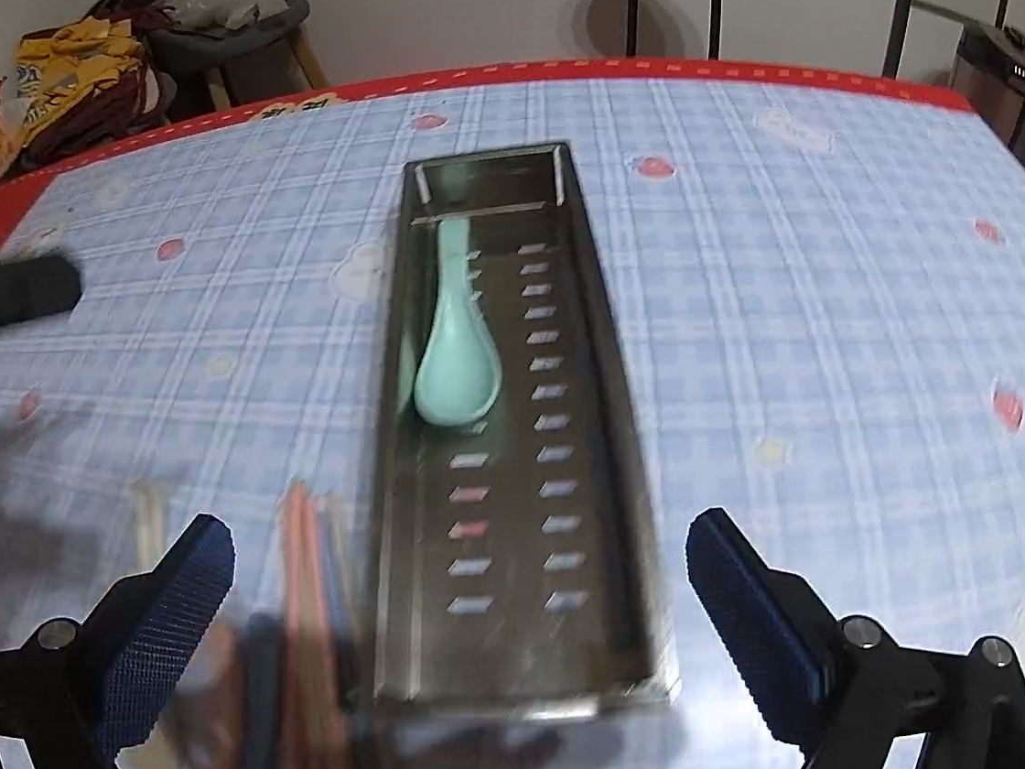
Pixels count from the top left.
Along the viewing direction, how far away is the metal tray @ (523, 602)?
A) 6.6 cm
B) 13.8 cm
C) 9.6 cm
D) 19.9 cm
D) 19.9 cm

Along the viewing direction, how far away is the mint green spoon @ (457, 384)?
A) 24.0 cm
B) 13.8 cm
A) 24.0 cm

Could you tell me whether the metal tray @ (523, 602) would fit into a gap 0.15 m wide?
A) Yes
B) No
A) Yes

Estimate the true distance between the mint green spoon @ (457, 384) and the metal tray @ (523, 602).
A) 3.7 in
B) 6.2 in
A) 3.7 in

